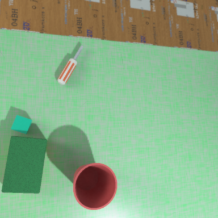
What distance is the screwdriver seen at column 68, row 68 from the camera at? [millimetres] I'd say 425 millimetres.
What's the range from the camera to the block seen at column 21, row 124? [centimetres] Around 38.1 centimetres.
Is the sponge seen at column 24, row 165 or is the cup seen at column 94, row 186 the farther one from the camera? It's the cup.
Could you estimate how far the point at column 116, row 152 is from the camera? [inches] I'd say 17.6 inches.
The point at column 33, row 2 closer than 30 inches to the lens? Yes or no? No
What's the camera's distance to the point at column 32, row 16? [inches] Approximately 47.7 inches.
